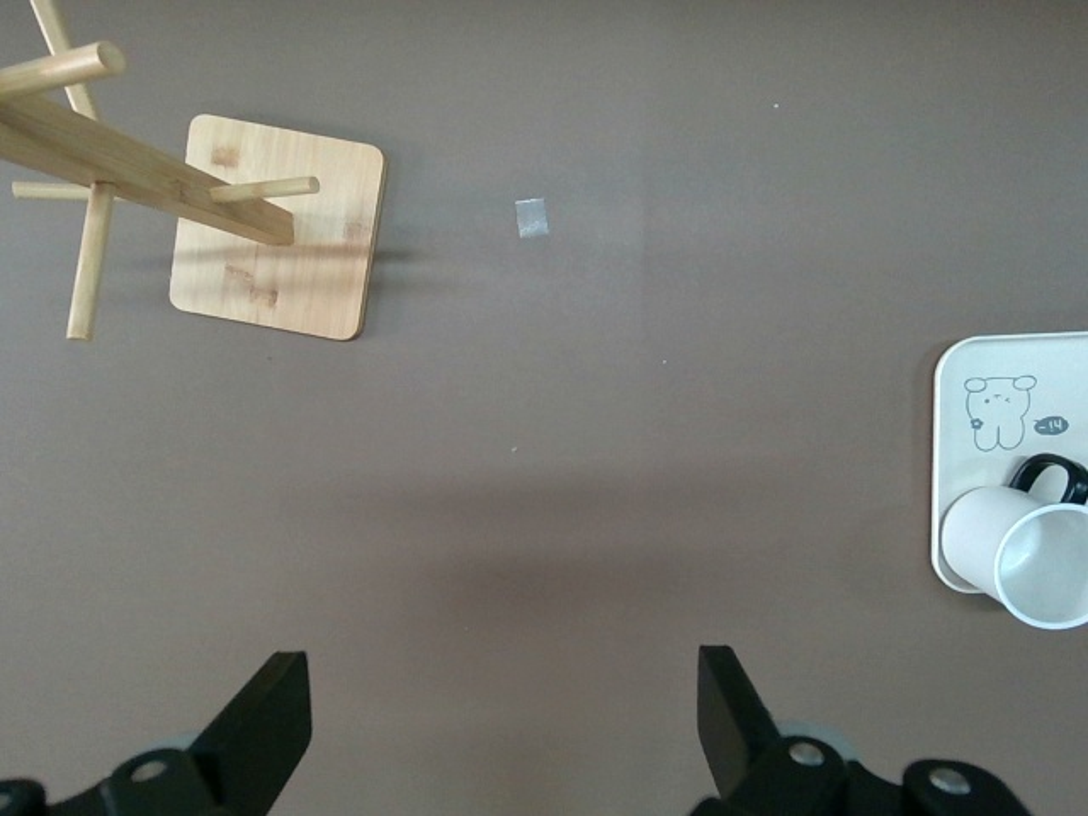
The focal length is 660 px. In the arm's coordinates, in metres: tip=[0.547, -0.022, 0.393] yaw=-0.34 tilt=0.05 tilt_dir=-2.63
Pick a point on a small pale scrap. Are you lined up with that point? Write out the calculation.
Small pale scrap: at (531, 211)
Going straight down, the gripper lands at: (553, 430)
Error right in the image ~ -0.015 m
Error up in the image ~ 0.180 m
Image right, in the arm's axes = (cos(yaw), sin(yaw)) = (cos(-0.34), sin(-0.34)) = (0.943, -0.333)
Image up, in the arm's axes = (-sin(yaw), cos(yaw)) = (0.333, 0.943)
Move = error right * image right + error up * image up = -0.015 * (0.943, -0.333) + 0.180 * (0.333, 0.943) = (0.046, 0.175) m
Target = tip + move = (0.547, -0.022) + (0.046, 0.175) = (0.593, 0.153) m
Distance to move = sqrt(0.046**2 + 0.175**2) = 0.181 m
Lined up (within 0.02 m)? 0.181 >= 0.02, so no
